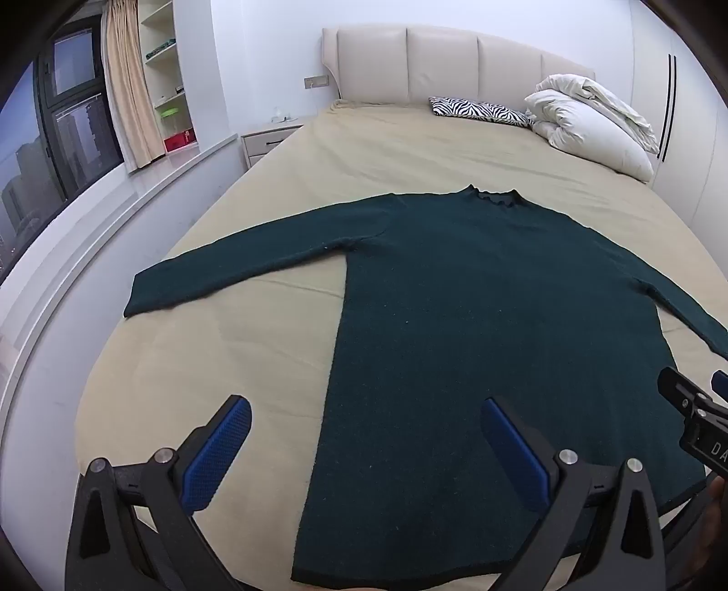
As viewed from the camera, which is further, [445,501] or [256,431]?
[256,431]

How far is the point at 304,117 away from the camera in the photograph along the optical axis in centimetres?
141.1

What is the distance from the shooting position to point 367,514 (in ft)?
0.449

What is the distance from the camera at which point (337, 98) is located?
135.3cm

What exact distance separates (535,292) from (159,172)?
1920 mm

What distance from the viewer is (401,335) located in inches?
8.79

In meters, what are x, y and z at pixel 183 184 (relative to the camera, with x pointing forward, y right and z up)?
(0.975, -0.826, 0.593)

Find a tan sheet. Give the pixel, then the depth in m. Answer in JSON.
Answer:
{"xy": [227, 355], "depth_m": 0.217}

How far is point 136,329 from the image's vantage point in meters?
0.240

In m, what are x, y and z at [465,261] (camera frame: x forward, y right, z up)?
(0.279, 0.107, 0.057)

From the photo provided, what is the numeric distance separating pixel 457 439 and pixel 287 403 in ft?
0.396

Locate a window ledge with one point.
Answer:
[113, 218]

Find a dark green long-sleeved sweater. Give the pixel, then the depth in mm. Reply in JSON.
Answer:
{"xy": [478, 296], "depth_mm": 246}

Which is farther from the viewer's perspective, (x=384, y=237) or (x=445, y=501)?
(x=384, y=237)

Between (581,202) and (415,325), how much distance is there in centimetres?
51.3

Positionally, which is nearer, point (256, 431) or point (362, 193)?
point (256, 431)

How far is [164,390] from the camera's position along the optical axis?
0.193 meters

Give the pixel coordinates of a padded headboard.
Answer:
(446,63)

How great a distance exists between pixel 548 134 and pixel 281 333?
1273 mm

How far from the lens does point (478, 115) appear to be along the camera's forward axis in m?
1.001

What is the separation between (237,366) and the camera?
0.210 metres
